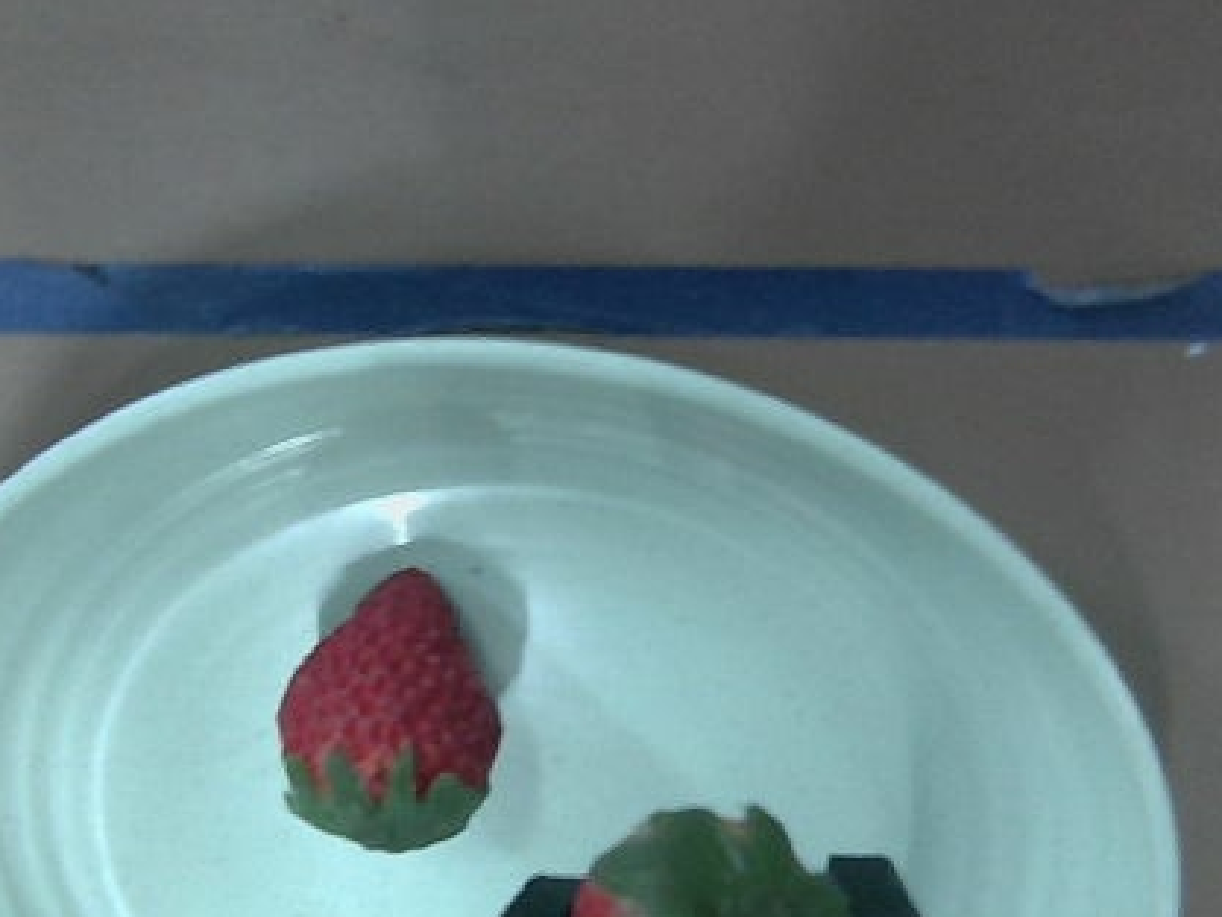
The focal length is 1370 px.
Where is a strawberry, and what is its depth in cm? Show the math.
Location: (388, 707)
Edge pixels: (339, 629), (429, 842)
Size in the image = sqrt((429 - 339)^2 + (842 - 629)^2) = 231 px
Real size ≈ 3.1 cm
Depth = focal length * real size / size in the image = 1370 * 3.1 / 231 = 18.4 cm
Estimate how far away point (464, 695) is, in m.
0.186
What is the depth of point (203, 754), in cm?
20.9
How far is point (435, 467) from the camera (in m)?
0.180
